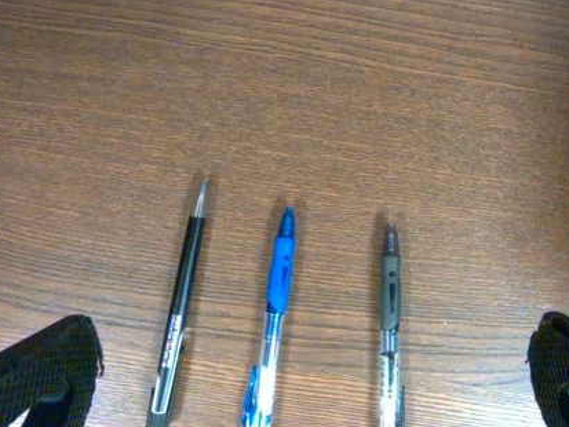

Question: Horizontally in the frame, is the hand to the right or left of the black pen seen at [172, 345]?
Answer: Right

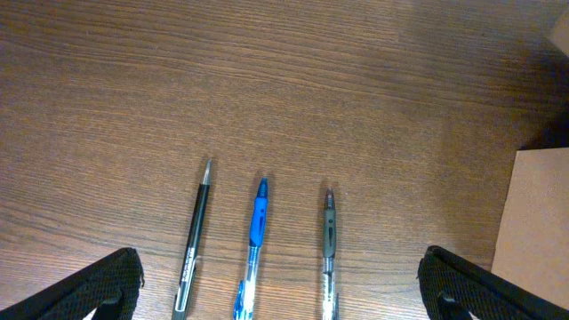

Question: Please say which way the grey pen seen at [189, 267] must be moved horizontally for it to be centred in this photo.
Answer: Right

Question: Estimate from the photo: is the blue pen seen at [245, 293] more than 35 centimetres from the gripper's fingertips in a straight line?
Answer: No

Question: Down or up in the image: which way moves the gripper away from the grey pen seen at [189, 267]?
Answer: Up

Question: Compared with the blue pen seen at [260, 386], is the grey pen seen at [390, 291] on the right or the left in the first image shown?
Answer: Right

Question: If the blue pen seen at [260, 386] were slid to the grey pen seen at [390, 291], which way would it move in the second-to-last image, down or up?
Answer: Up

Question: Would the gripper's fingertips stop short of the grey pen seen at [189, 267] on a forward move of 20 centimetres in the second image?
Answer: No

